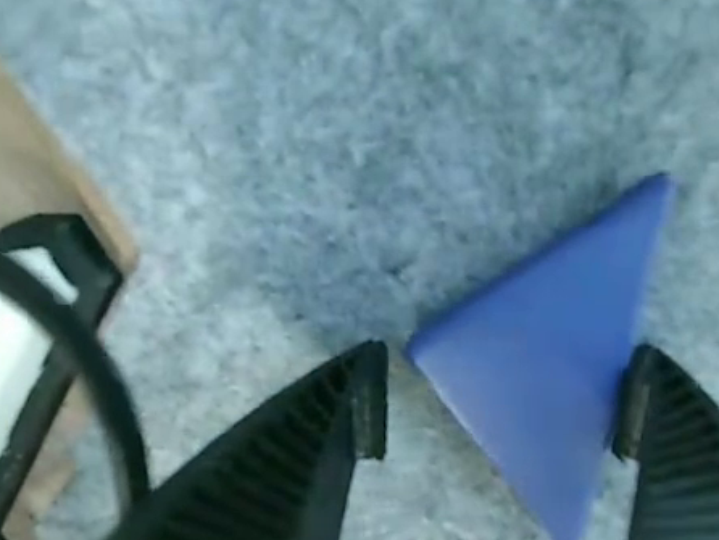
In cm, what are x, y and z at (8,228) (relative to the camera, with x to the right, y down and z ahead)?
(-5.7, -0.7, 12.5)

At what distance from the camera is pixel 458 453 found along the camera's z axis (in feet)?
0.414

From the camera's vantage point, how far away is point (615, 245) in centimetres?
10.6

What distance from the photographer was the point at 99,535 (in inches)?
5.54

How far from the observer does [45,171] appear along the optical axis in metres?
0.124

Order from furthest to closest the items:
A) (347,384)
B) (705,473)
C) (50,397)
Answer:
(50,397), (347,384), (705,473)

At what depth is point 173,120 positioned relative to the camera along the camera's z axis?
4.31 inches

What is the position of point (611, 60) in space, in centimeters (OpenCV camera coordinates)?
(3.7, -3.1, 10.2)

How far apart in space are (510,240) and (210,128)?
49 mm

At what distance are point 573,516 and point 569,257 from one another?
4.5 cm

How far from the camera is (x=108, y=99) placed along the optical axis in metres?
0.108

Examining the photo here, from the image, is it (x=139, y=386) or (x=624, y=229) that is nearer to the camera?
(x=624, y=229)

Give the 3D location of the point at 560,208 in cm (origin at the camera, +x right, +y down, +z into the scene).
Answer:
(3.1, -0.9, 11.0)

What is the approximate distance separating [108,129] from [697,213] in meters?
0.089

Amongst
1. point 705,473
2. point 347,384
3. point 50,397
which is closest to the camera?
point 705,473

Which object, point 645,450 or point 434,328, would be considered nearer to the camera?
point 645,450

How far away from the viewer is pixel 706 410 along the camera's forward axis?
0.098m

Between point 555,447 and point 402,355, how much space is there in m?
0.029

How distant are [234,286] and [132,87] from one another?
3.4 cm

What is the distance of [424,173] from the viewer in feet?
0.363

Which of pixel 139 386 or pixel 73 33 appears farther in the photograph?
pixel 139 386

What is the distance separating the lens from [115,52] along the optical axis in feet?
0.348

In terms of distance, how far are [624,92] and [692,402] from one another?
46mm
